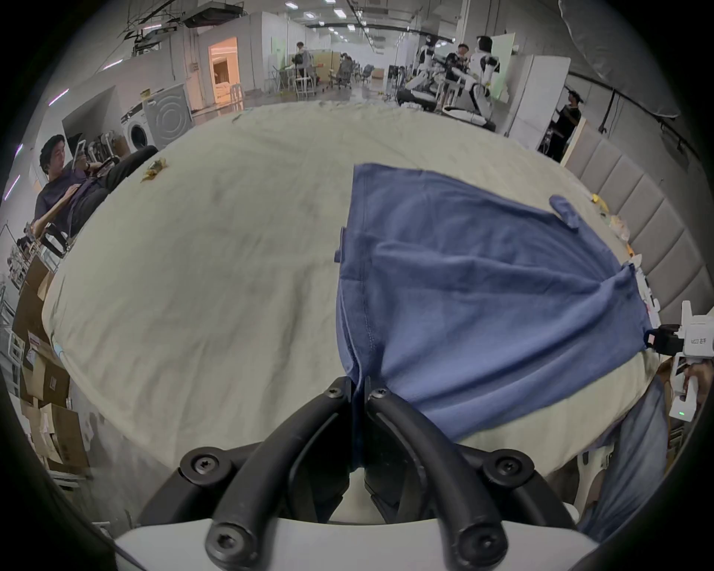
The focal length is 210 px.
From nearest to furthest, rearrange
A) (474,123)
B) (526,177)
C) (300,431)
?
(300,431)
(526,177)
(474,123)

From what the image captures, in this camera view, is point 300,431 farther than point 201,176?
No

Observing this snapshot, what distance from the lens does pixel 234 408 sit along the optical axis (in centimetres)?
11.3

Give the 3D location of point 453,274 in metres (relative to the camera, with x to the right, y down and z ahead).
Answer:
(0.085, -0.011, 0.175)

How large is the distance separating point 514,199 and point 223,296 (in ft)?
1.522

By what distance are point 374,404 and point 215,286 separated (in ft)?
0.545

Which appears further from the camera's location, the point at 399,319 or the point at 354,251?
the point at 354,251

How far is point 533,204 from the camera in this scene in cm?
30.8

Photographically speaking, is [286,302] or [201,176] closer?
[286,302]

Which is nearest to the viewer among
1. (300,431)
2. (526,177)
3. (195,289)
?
(300,431)

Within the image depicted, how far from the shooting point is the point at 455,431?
0.116 meters

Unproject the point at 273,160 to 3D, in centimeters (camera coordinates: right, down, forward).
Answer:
(-14.2, -21.5, 30.2)

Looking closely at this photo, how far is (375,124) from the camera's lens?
0.458 meters

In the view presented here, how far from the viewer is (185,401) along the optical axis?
10.8cm

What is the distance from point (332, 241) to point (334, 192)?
8.9 cm

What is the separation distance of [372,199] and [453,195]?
0.116 metres

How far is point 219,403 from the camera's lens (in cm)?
11.3

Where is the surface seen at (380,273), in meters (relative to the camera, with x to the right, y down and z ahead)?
(0.019, -0.011, 0.173)

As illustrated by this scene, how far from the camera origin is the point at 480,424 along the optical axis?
0.387 feet

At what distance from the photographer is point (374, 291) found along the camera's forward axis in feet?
0.537

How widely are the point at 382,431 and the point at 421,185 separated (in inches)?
11.11

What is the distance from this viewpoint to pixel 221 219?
8.40 inches

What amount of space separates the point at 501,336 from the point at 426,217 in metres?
0.146
